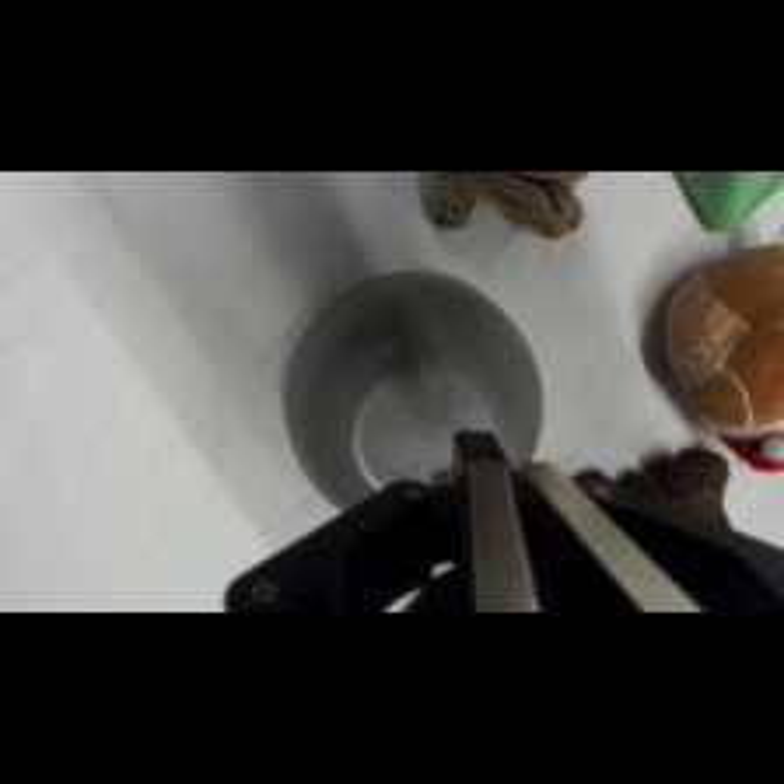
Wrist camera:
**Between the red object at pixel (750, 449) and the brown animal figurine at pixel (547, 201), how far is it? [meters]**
0.203

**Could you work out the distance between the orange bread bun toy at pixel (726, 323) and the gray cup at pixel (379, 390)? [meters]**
0.195

